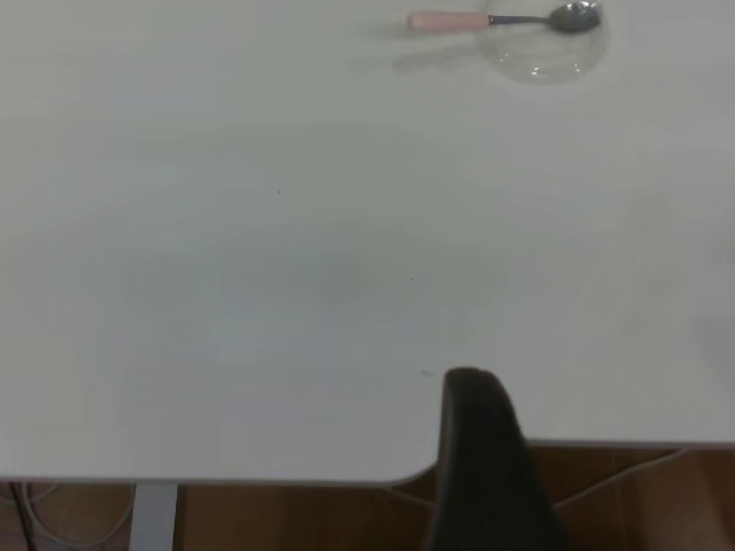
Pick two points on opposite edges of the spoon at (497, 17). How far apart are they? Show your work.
Real size ~ 13.1 cm
Opposite edges: (408, 17), (600, 17)
Size in the image = 600 - 408 = 192 px
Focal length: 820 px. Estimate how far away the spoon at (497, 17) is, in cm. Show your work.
Distance = focal length * real size / size in the image = 820 * 13.1 / 192 = 55.9 cm
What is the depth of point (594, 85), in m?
0.552
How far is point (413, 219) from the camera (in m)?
0.512
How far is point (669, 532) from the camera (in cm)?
122.6
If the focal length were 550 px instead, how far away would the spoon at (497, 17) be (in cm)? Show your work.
Distance = focal length * real size / size in the image = 550 * 13.1 / 192 = 37.5 cm
